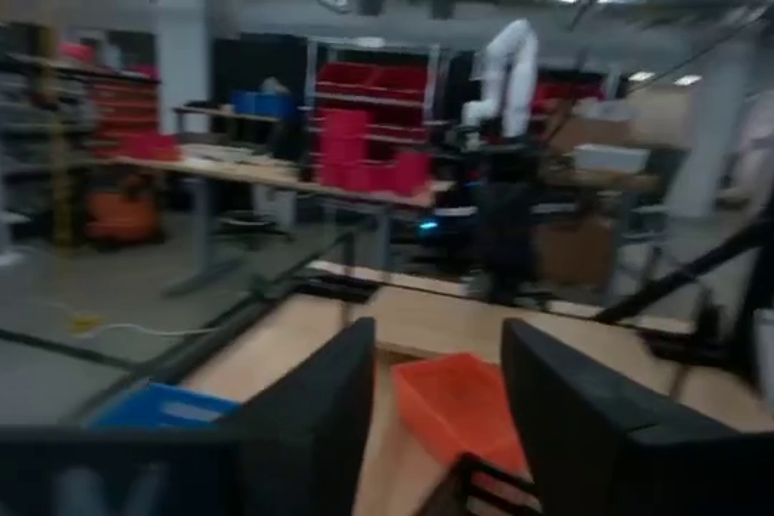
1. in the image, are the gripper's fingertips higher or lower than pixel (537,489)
Higher
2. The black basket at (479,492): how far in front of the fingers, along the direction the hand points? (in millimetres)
Around 222 mm
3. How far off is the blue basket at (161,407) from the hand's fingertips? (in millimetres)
Around 424 mm
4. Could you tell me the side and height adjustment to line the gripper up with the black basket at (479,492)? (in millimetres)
Right 56 mm, then down 279 mm
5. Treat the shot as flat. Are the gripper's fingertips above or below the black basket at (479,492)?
Above
